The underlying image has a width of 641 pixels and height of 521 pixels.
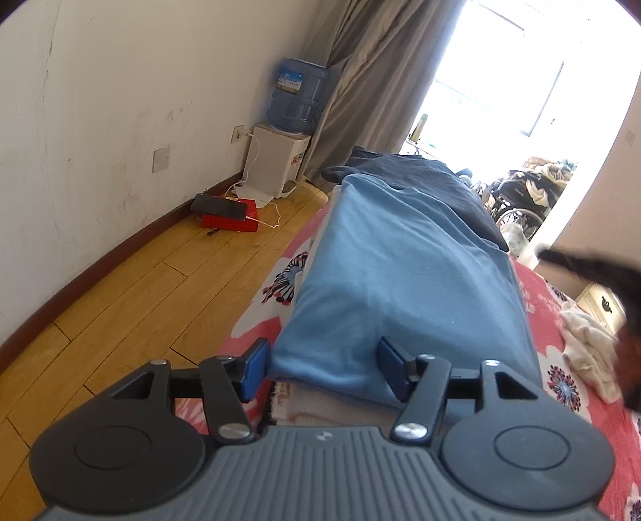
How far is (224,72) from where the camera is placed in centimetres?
92.2

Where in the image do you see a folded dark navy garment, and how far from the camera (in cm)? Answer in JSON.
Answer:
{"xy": [425, 176], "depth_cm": 49.5}

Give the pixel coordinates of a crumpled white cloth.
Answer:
(589, 341)

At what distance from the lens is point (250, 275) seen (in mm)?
1106

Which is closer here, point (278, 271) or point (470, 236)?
point (470, 236)

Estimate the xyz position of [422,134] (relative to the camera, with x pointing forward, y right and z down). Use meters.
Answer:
(1.970, 0.715, -1.039)

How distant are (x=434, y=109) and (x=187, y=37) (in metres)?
2.774

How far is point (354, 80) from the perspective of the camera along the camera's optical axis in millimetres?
1369

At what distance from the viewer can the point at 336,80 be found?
52.67 inches

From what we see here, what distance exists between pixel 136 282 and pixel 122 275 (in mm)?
67

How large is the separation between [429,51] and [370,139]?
2.054 feet

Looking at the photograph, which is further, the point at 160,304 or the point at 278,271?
the point at 160,304

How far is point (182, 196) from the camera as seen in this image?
1.118 metres

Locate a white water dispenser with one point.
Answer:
[277,164]

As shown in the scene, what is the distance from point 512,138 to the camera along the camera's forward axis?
102.12 inches

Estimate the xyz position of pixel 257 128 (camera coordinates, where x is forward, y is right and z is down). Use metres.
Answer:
(1.383, -0.352, -0.756)

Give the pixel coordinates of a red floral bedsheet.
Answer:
(581, 385)

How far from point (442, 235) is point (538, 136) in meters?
3.469

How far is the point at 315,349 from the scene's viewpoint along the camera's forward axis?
152 mm

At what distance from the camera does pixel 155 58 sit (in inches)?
23.11

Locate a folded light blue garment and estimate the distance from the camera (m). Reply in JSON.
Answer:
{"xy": [405, 281], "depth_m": 0.209}

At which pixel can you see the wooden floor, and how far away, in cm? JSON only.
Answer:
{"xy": [132, 297], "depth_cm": 83.2}

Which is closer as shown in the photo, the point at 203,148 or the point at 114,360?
the point at 114,360
